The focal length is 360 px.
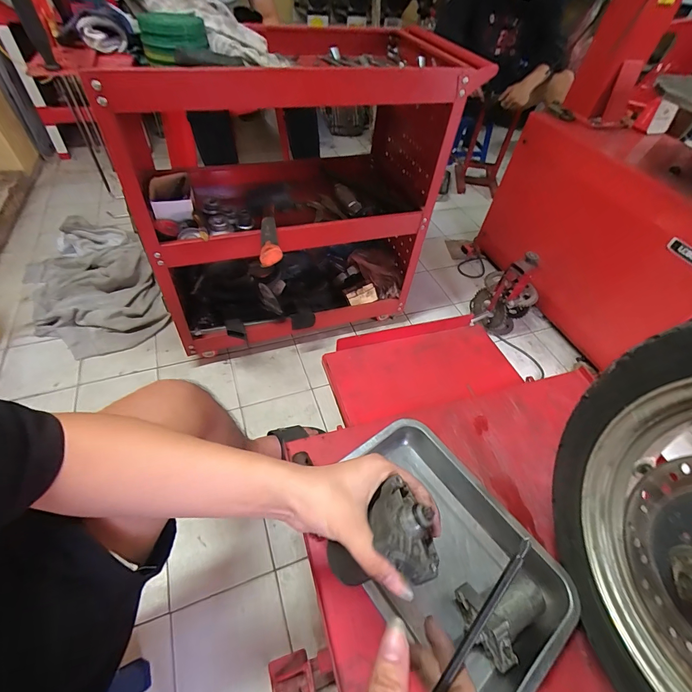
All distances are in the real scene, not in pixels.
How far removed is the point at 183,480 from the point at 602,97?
145.8 centimetres

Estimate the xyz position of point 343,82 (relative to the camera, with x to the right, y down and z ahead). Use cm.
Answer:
(-0.5, -44.6, 60.6)

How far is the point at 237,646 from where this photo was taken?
65.2cm

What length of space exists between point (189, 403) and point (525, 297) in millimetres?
1047

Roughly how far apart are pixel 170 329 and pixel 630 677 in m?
1.141

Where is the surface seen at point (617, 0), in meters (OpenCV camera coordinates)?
(0.731, -0.930, 0.963)

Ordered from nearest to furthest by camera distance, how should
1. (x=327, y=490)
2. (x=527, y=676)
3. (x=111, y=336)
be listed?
(x=327, y=490), (x=527, y=676), (x=111, y=336)

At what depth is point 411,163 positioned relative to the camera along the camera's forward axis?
97.3cm

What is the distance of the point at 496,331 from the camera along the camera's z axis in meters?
1.209

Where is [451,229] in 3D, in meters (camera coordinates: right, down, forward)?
(0.483, -0.537, 1.644)

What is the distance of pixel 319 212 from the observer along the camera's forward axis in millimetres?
942

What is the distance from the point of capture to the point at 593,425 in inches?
17.19

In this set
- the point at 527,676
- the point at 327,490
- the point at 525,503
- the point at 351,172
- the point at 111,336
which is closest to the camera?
the point at 327,490

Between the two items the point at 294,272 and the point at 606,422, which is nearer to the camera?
the point at 606,422

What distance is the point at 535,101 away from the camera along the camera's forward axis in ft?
5.312

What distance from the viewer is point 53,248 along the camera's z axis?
48.84 inches

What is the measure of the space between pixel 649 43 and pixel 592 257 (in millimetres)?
574

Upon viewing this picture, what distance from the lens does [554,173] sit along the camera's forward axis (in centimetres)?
116.4

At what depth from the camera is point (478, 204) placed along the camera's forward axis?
1.875 metres

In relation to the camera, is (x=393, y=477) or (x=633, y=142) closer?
(x=393, y=477)

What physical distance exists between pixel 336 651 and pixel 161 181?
98.1 cm

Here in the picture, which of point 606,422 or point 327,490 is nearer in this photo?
point 327,490

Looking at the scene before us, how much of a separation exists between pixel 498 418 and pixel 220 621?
640mm
